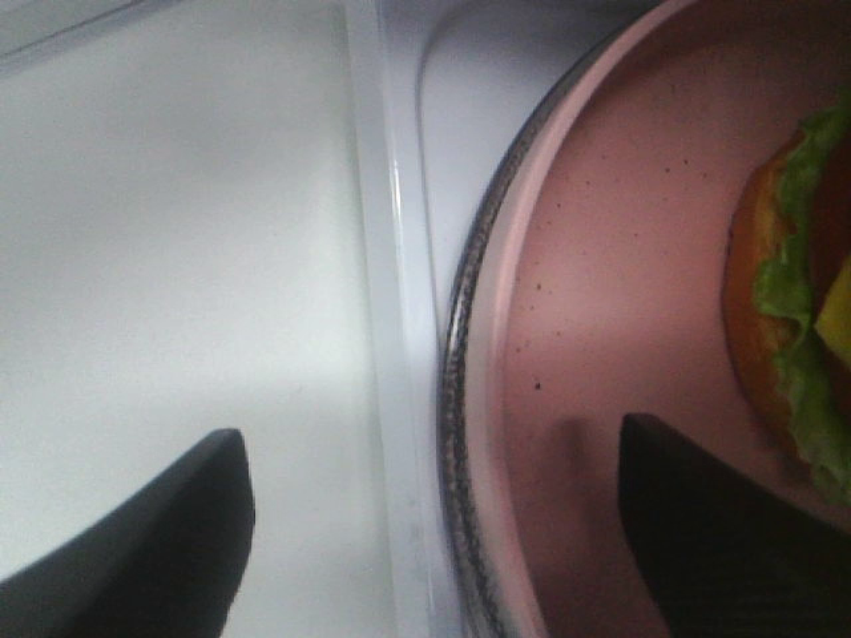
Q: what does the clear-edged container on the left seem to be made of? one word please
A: plastic
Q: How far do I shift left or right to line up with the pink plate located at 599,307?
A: Right 4.4 cm
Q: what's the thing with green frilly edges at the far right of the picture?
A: a burger, probably a toy
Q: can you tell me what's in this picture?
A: a close-up of a pink plate with a toy-looking burger on it, next to a pale see-through bin or tray, with two dark gripper fingers at the bottom.
